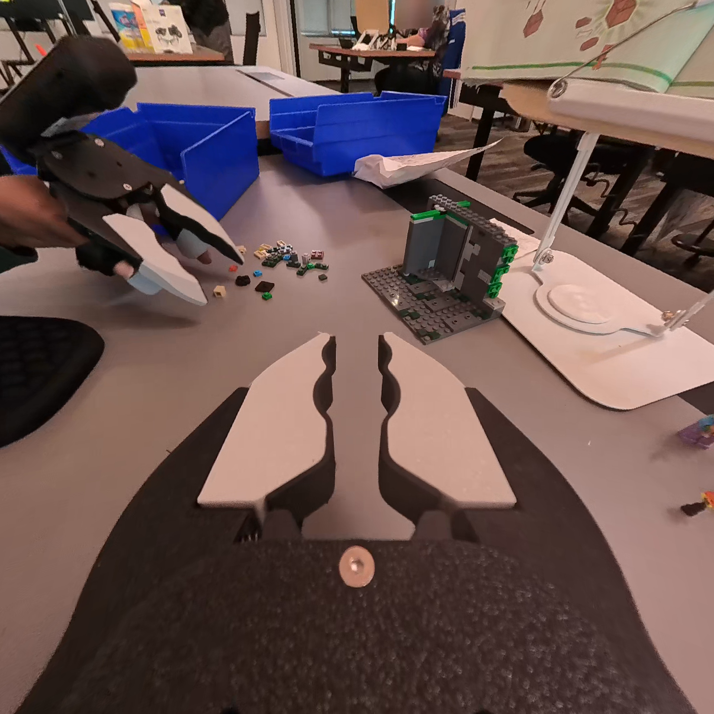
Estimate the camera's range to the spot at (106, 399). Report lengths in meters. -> Around 0.234 m.
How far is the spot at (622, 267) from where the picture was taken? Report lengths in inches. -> Maybe 15.1 in.
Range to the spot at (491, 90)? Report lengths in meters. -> Around 1.744 m.
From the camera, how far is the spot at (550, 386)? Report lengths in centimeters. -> The spot at (550, 386) sits about 25.2 cm away.
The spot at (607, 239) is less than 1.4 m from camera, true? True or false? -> false
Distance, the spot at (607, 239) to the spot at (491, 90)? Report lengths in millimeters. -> roughly 1176 mm
